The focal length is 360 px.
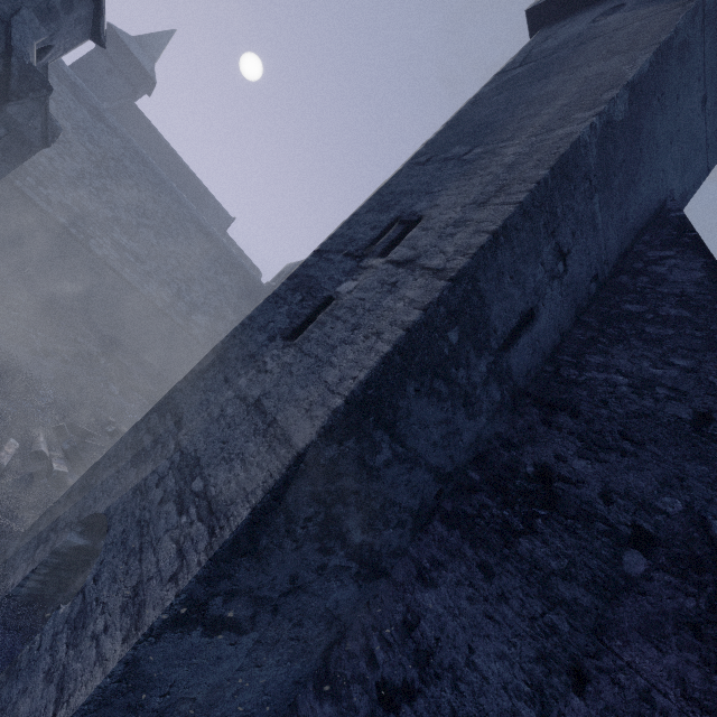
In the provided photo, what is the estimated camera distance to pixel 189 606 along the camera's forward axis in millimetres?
3021

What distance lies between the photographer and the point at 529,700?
3221 millimetres

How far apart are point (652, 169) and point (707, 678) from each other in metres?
6.20

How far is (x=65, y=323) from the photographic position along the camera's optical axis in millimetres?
13617

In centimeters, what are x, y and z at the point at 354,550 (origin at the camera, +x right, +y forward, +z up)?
(-4, 404, -217)

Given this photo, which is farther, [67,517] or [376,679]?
[67,517]

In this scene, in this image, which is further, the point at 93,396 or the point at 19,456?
the point at 93,396

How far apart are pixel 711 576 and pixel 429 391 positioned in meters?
2.70

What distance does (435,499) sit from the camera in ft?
15.3

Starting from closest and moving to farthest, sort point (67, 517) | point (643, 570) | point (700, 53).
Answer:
point (643, 570) < point (67, 517) < point (700, 53)

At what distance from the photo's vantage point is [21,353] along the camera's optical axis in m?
10.4

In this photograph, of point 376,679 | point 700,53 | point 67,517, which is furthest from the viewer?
point 700,53

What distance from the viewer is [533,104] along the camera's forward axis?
539 cm

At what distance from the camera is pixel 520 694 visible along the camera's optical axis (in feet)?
10.8

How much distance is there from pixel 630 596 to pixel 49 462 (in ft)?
29.7

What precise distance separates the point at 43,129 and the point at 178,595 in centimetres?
1182

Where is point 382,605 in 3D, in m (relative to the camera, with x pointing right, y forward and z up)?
(0.29, 4.38, -3.01)

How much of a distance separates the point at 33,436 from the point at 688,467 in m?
10.5

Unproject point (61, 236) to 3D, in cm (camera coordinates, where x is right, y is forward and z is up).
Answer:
(-1413, 1703, 577)

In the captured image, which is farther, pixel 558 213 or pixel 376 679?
pixel 558 213

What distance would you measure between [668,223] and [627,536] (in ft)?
16.8

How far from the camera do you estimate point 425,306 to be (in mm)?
3645

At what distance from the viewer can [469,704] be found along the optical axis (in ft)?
11.2
